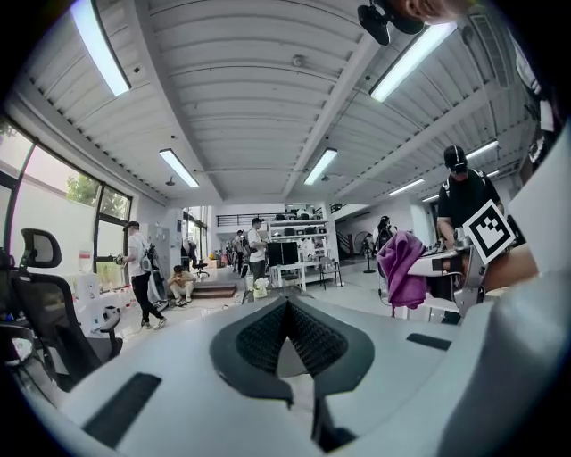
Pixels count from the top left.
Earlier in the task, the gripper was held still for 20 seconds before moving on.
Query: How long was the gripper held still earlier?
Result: It was held still for 20 seconds.
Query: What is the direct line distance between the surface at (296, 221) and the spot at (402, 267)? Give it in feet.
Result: 12.2
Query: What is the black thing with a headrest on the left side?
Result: It is an office chair.
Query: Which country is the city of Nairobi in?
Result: Kenya
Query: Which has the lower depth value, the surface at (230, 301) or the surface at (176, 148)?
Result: surface at (176, 148)
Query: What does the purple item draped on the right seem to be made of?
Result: Soft fabric
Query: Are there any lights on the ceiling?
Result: Yes, there are several long bright lights on the ceiling.
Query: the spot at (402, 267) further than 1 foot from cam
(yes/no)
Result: no
